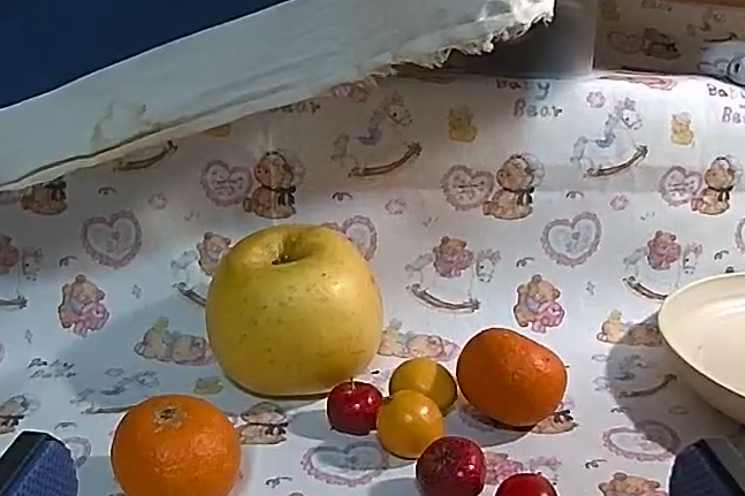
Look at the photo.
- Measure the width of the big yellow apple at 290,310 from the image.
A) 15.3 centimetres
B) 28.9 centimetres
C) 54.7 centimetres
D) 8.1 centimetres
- D
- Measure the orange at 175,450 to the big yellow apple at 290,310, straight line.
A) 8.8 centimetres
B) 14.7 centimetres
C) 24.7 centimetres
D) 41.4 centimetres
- A
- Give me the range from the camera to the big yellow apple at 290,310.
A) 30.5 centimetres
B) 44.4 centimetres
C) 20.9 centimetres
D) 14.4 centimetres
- A
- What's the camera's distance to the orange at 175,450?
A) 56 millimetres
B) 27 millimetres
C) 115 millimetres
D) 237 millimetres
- D
